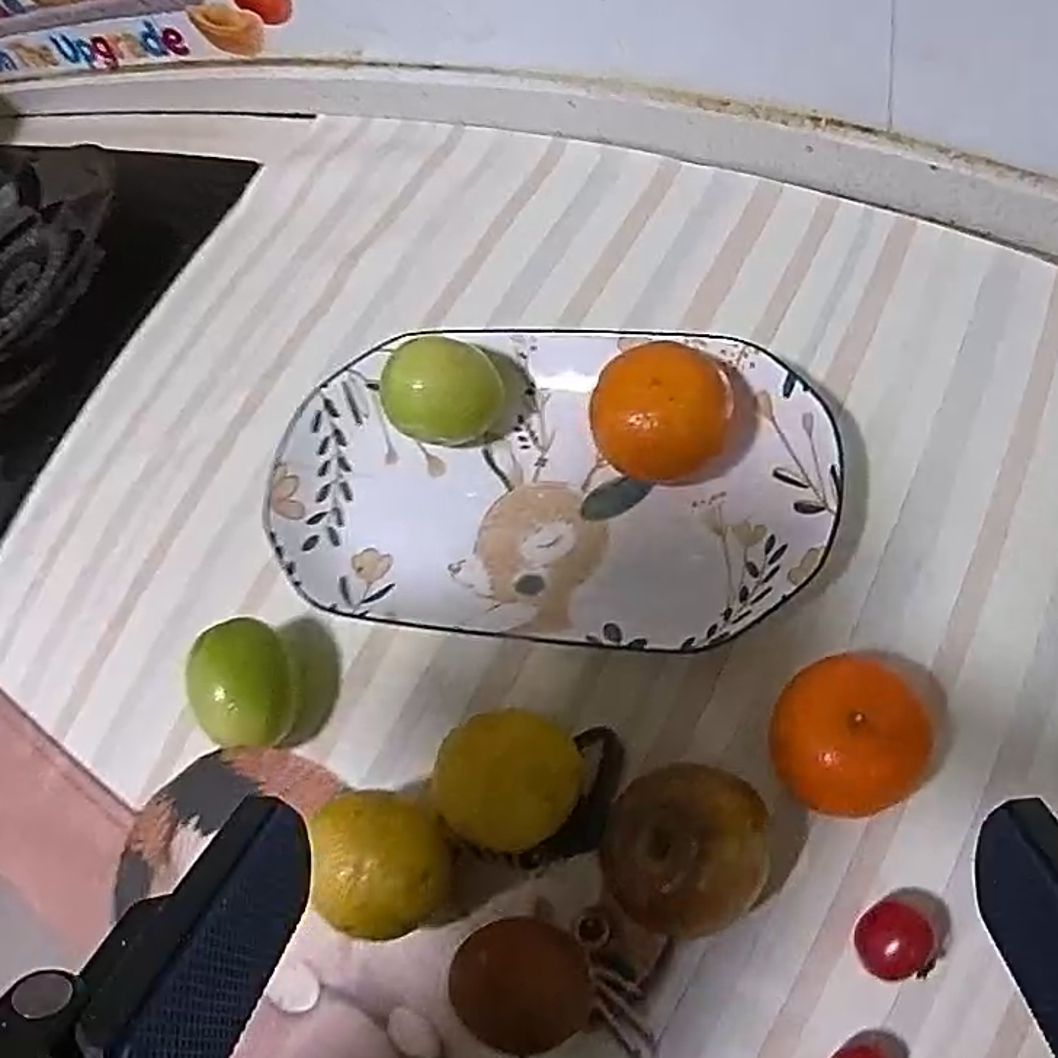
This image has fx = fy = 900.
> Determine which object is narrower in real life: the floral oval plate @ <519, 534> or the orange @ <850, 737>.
The orange
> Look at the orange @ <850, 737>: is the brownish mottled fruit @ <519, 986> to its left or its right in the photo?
Left
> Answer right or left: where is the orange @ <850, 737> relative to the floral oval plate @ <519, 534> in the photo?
Right
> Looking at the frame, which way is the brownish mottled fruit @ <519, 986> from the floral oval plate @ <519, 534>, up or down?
Down
